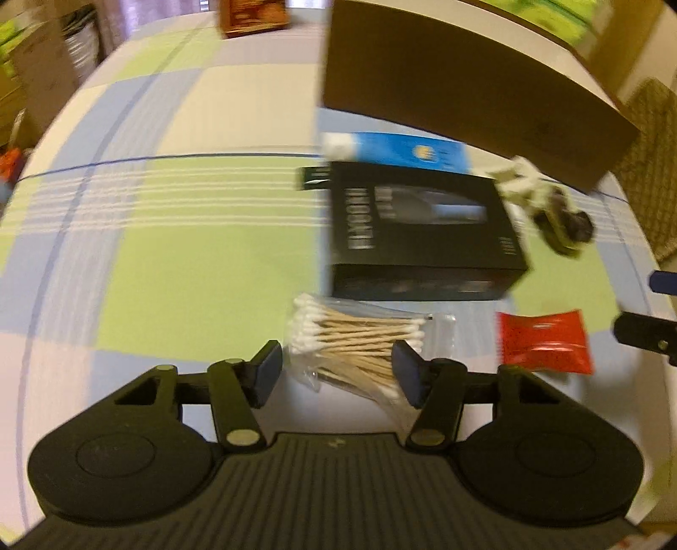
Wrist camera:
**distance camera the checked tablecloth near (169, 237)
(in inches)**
8.0 in

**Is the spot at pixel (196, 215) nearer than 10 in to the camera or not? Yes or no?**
Yes

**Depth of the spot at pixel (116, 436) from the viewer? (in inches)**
2.0 in

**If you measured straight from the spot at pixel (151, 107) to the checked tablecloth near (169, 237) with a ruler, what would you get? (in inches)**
7.6 in

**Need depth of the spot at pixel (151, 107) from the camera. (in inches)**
10.7 in

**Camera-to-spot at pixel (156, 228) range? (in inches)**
8.1 in

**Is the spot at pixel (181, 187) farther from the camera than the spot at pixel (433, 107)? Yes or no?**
No

